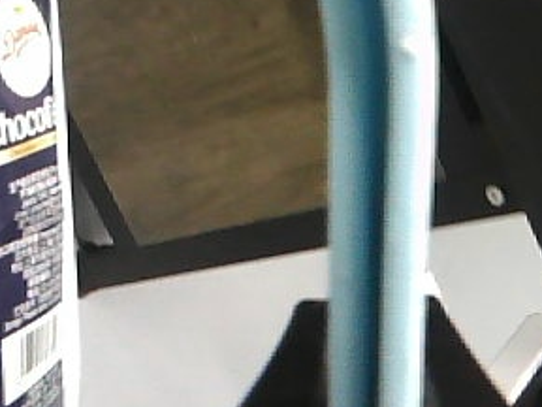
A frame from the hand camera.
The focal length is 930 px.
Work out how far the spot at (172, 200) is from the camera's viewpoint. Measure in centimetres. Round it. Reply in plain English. Around 102 centimetres.
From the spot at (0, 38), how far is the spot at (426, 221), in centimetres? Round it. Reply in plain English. Best guess: 15 centimetres.
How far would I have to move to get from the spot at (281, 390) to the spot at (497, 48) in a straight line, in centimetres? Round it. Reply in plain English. That's roughly 56 centimetres.
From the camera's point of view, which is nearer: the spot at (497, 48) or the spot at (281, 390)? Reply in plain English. The spot at (281, 390) is nearer.
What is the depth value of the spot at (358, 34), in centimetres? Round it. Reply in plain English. Around 8 centimetres.
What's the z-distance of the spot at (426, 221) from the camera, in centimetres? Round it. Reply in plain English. The spot at (426, 221) sits about 9 centimetres away.
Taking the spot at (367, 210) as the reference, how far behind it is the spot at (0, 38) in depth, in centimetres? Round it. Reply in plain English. It's 13 centimetres farther away.
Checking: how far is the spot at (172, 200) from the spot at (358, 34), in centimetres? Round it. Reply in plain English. Best guess: 95 centimetres.
